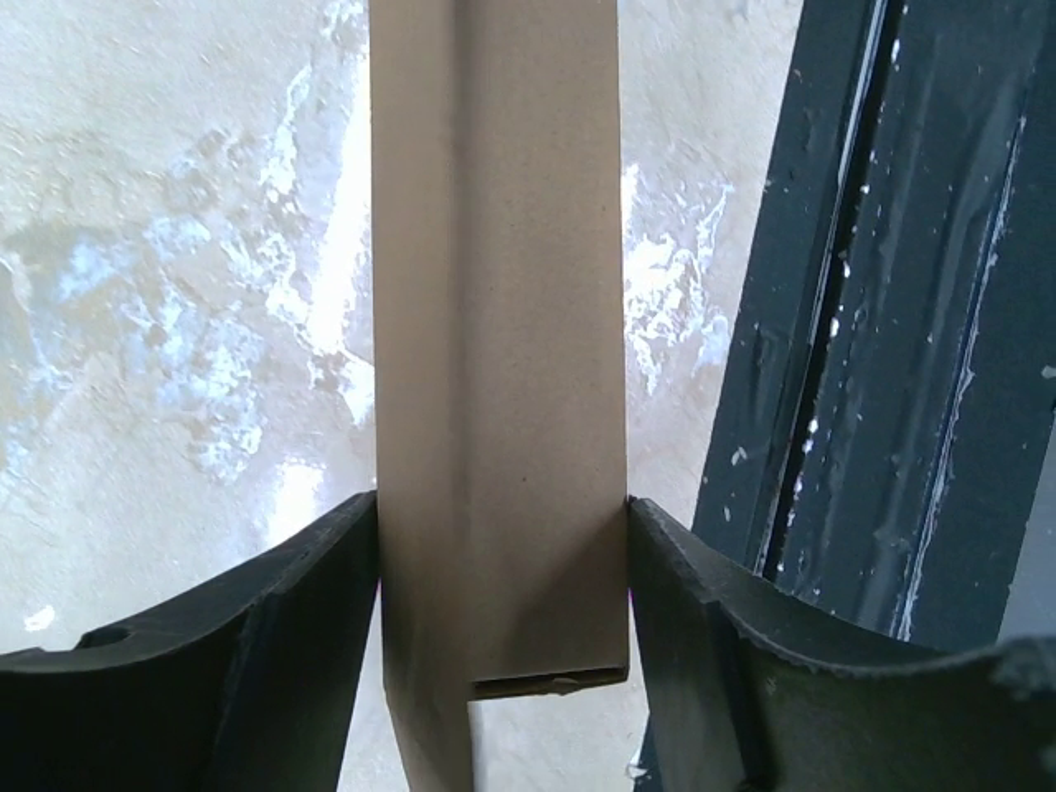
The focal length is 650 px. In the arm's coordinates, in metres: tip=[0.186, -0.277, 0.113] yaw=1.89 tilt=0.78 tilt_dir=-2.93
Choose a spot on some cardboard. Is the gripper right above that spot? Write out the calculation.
Cardboard: at (492, 98)
Spot straight below the gripper: (503, 507)
Offset right in the picture ≈ -0.003 m
Offset up in the picture ≈ 0.085 m
Picture right, in the arm's axes = (cos(yaw), sin(yaw)) = (cos(1.89), sin(1.89)) = (-0.314, 0.949)
Picture up, in the arm's axes = (-sin(yaw), cos(yaw)) = (-0.949, -0.314)
Move = offset right · picture right + offset up · picture up = -0.003 · (-0.314, 0.949) + 0.085 · (-0.949, -0.314) = (-0.080, -0.030) m
Target = tip + move = (0.186, -0.277) + (-0.080, -0.030) = (0.106, -0.307) m
Length of the move = √((-0.080)² + (-0.030)²) = 0.085 m
Lined up (within 0.02 m)? 0.085 ≥ 0.02, so no
